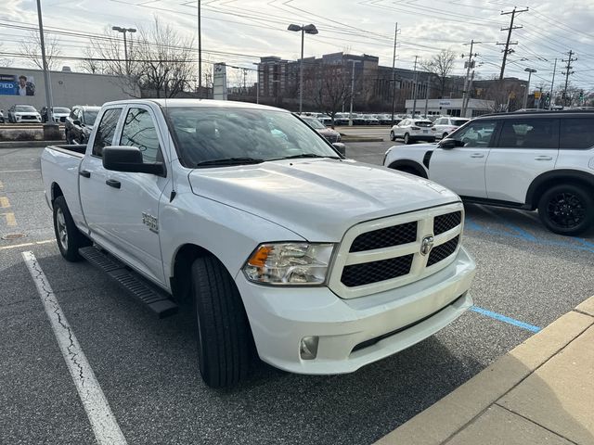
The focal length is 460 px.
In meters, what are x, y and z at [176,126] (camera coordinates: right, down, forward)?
(-0.92, -0.73, 3.47)

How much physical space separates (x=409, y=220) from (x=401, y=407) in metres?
1.15

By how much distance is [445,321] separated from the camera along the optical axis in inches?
114

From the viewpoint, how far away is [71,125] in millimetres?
16188

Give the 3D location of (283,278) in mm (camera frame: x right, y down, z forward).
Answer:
(-70, 292, 2367)

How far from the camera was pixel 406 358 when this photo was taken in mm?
3320

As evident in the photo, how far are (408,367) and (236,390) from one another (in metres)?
1.22

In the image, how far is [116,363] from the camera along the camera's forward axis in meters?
3.20

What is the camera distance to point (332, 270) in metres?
2.36

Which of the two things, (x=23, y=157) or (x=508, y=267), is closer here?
(x=508, y=267)

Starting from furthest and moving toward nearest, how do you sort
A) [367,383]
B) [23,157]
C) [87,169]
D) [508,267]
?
[23,157] → [508,267] → [87,169] → [367,383]

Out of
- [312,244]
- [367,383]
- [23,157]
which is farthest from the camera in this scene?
[23,157]

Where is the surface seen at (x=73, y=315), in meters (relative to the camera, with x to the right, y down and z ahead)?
(-1.93, 0.81, 3.94)

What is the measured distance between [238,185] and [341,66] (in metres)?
68.2

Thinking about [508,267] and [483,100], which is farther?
[483,100]

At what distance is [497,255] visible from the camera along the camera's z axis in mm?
5852

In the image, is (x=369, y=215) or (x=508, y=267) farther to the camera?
(x=508, y=267)

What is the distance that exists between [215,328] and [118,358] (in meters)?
1.12

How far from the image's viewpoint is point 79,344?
3457mm

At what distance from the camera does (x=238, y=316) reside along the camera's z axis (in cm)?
261

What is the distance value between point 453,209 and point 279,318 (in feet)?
4.68

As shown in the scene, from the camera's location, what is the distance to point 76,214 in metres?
4.83

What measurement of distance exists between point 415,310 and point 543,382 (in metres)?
1.09
